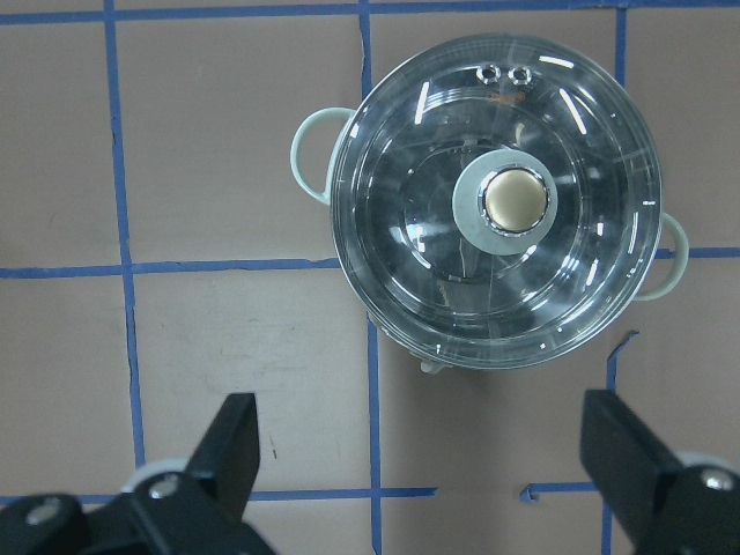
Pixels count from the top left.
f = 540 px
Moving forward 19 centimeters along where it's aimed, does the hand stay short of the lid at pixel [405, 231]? Yes.
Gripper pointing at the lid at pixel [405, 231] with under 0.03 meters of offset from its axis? Yes.
